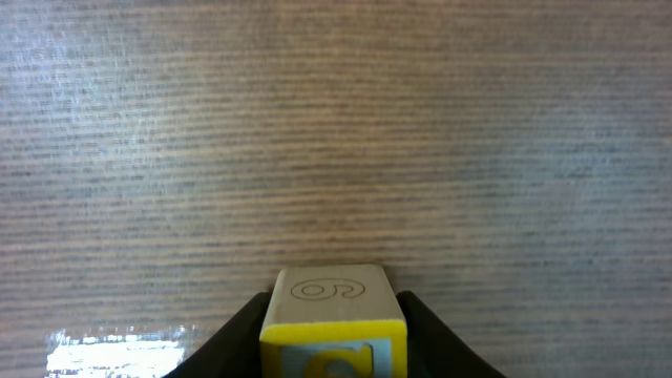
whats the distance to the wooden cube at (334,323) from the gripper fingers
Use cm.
2.7 centimeters.
